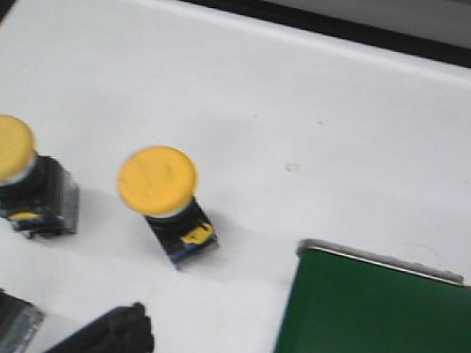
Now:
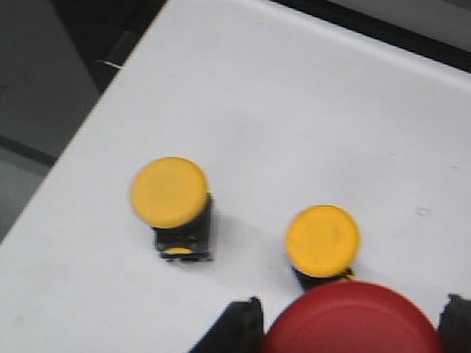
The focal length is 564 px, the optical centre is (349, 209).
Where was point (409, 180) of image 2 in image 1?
[277, 139]
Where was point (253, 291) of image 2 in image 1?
[118, 258]
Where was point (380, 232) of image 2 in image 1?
[249, 190]
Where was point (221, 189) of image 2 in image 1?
[82, 165]
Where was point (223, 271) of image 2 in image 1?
[87, 243]
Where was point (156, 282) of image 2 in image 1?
[12, 259]
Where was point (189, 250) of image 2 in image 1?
[35, 215]
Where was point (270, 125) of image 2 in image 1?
[134, 100]
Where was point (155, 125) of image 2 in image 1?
[14, 110]
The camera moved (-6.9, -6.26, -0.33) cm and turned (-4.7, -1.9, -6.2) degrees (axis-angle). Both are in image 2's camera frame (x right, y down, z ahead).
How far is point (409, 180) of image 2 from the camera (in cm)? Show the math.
Match in image 1: (277, 139)
Lens distortion: small
Corrected for the turn = (277, 139) rotated by (4.7, 1.9, 6.2) degrees = (306, 85)
Shift in x = 306 − 409 = -103 px
Pixels from centre = 306 − 349 = -43 px
Depth = (focal length × move right − pixels from centre × move ahead) / shift = (564 × (-6.9) − (-43) × (-0.33)) / (-103) = (-3891.6 − 14.19) / (-103) = -3905.79 / (-103) = 37.9 cm
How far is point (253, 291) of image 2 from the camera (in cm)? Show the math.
Match in image 1: (118, 258)
Lens distortion: small
Corrected for the turn = (118, 258) rotated by (4.7, 1.9, 6.2) degrees = (139, 188)
Shift in x = 139 − 253 = -114 px
Pixels from centre = 139 − 349 = -210 px
Depth = (focal length × move right − pixels from centre × move ahead) / shift = (564 × (-6.9) − (-210) × (-0.33)) / (-114) = (-3891.6 − 69.3) / (-114) = -3960.9 / (-114) = 34.7 cm
